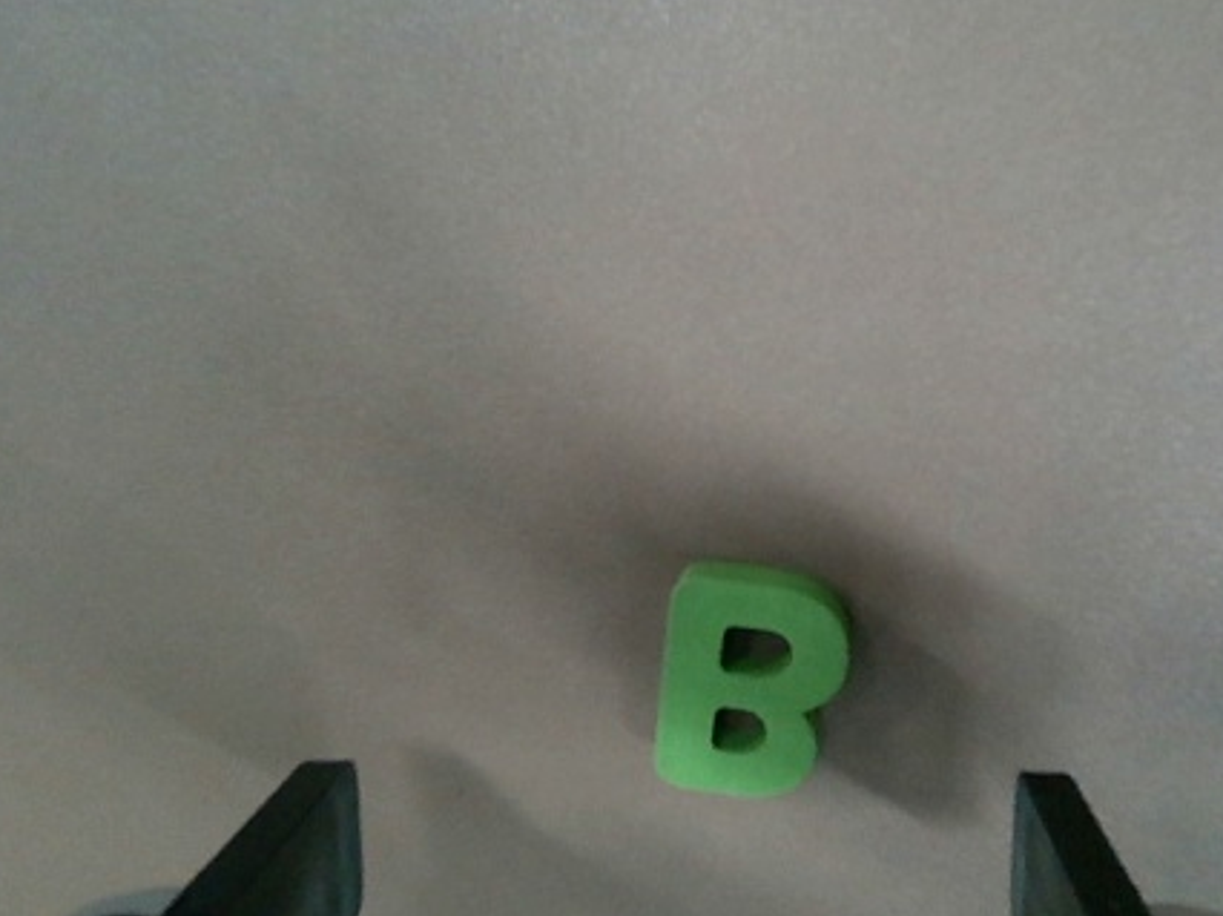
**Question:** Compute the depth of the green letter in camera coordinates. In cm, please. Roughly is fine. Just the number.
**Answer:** 16

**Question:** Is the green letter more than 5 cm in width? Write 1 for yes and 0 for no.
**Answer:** 0

